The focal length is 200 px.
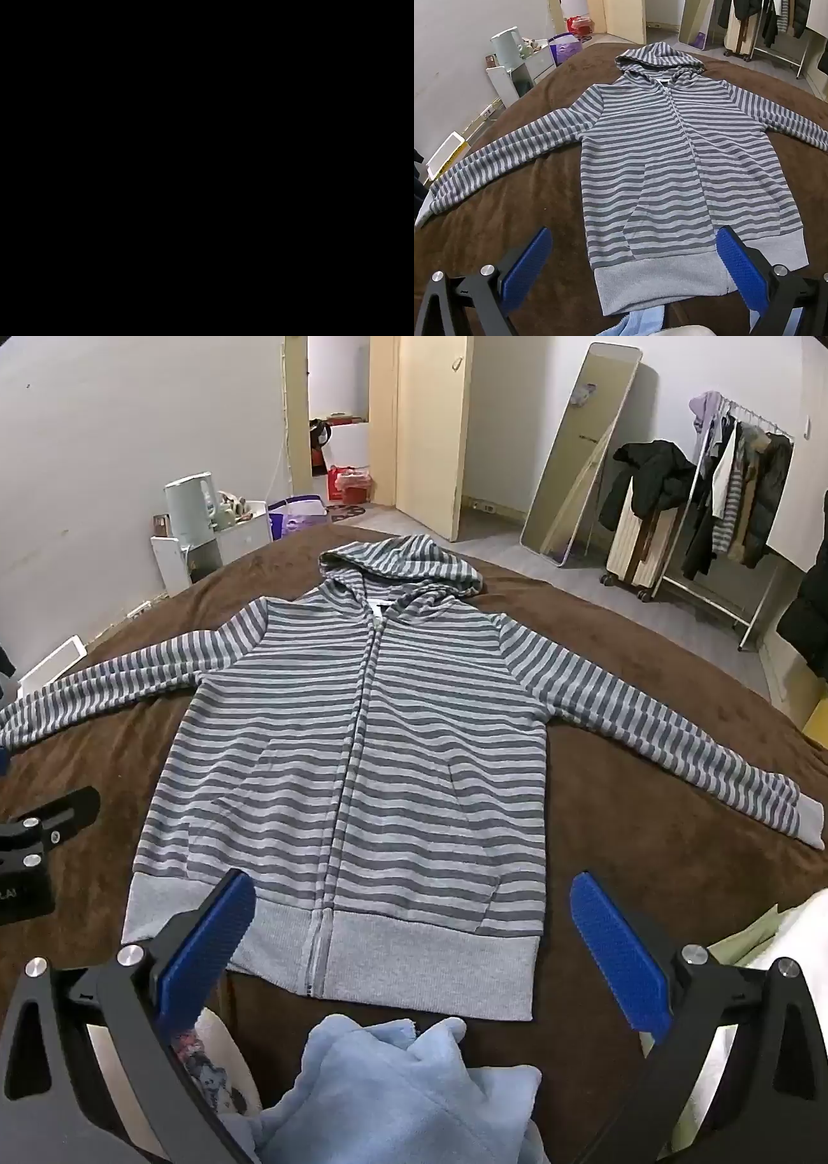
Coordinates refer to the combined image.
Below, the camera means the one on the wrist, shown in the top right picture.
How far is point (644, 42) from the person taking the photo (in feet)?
5.780

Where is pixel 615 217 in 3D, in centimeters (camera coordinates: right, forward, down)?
(-0.9, 32.0, 7.9)

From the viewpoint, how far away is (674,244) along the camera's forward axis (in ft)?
0.931

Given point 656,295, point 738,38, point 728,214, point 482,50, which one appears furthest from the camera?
point 738,38

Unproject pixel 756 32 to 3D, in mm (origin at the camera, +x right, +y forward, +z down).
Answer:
(1234, 1266, -1278)

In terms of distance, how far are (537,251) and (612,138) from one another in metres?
0.349

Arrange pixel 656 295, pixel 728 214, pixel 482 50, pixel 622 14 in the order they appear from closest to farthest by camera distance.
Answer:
pixel 656 295, pixel 728 214, pixel 482 50, pixel 622 14

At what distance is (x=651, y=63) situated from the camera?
21.73 inches

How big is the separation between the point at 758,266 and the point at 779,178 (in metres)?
0.364

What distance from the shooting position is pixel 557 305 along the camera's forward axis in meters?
0.245

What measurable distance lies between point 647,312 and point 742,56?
7.200ft

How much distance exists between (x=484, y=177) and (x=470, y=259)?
18.7 centimetres

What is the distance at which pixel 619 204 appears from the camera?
33.3cm

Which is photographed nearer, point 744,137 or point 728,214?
point 728,214

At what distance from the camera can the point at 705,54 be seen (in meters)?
1.603

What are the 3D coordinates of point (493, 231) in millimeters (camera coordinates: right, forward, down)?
(-242, 321, 118)

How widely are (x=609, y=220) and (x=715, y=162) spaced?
0.224 meters

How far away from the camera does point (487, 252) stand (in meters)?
0.296

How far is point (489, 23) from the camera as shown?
902 millimetres

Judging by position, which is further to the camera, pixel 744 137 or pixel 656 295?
pixel 744 137

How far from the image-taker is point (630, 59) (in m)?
0.572

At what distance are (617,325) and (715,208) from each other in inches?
9.43

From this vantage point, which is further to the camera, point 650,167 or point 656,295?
point 650,167
